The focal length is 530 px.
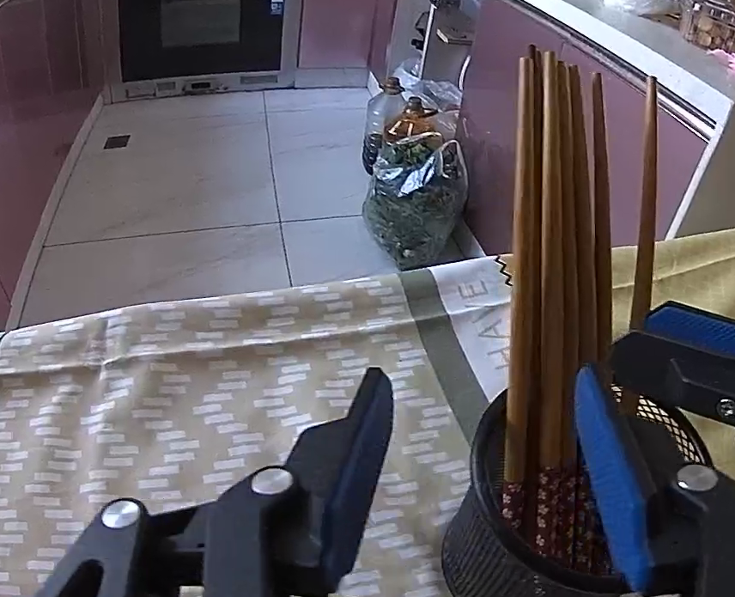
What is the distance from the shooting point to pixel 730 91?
544 mm

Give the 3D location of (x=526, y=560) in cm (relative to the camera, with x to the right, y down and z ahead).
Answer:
(4.2, 7.7, 13.5)

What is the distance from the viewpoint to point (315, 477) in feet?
0.284

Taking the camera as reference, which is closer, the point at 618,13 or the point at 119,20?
the point at 618,13

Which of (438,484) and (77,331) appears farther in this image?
(77,331)

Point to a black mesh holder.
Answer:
(523,574)

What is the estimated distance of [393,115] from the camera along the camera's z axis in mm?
1621

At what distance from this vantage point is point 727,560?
5.4 centimetres

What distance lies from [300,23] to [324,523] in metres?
2.355

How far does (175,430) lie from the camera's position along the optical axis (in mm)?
262

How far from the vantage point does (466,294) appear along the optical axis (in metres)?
0.339

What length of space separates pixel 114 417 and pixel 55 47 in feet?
5.744

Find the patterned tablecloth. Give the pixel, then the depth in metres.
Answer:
[179, 376], 0.282 metres

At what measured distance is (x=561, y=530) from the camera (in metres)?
0.172

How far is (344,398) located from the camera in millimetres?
284

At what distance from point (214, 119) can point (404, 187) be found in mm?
1110

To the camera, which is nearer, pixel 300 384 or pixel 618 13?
pixel 300 384

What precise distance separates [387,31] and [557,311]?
215.6 cm

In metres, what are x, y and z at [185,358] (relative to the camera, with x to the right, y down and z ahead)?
(-0.104, 0.035, 0.288)
